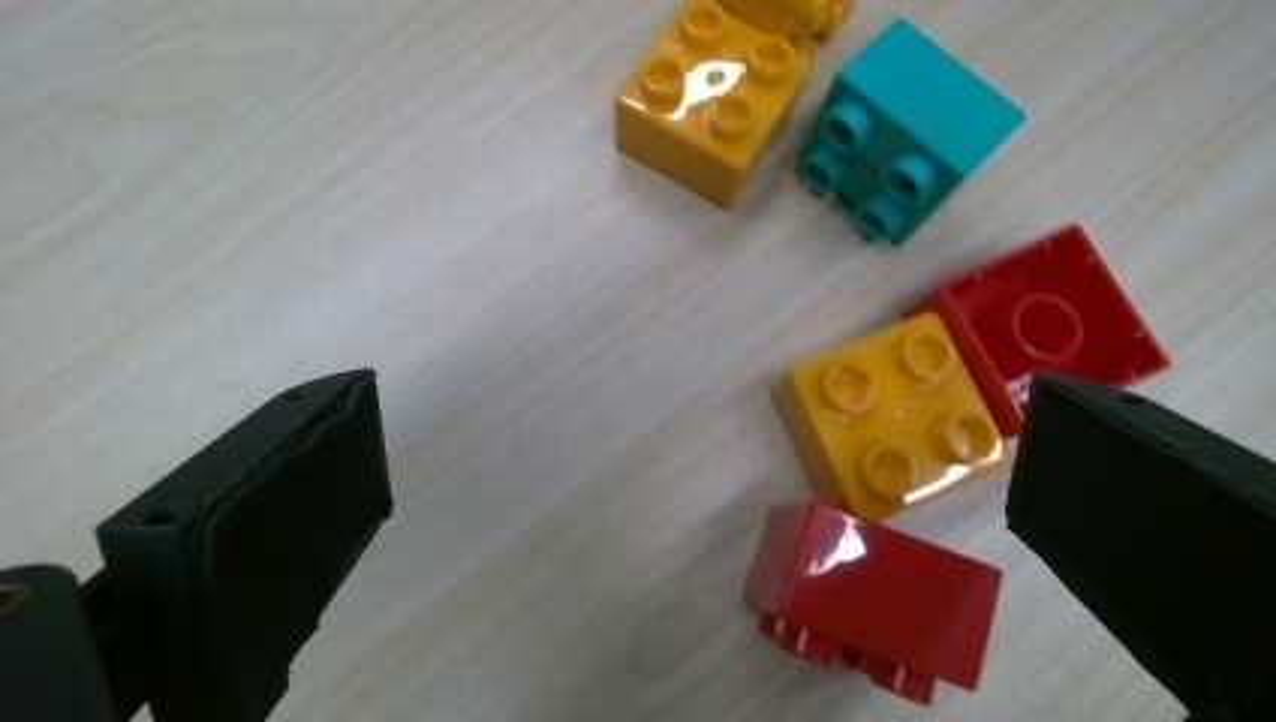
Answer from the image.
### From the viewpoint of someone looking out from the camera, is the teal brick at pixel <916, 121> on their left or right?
right

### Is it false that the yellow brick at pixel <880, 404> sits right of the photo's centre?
no

